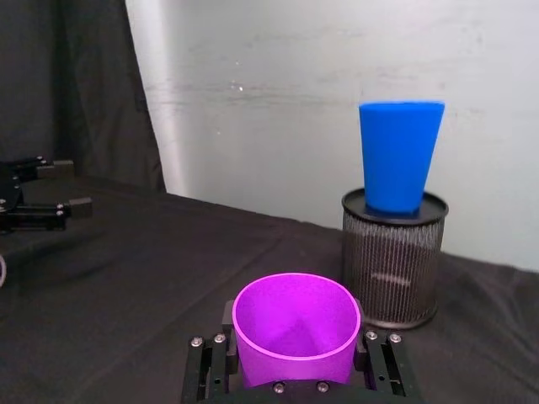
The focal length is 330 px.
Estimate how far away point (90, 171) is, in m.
0.846
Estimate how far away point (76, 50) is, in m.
0.763
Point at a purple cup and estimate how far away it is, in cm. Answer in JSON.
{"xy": [296, 320], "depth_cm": 16.0}
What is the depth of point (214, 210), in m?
0.540
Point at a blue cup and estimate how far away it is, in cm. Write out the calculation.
Pixel: (399, 130)
Edge pixels: (363, 157), (430, 157)
Size in the image = 430 − 363 = 67 px
True size ≈ 4.9 cm
Distance from the camera = focal length × true size ÷ size in the image = 330 × 4.9 ÷ 67 = 24.1 cm
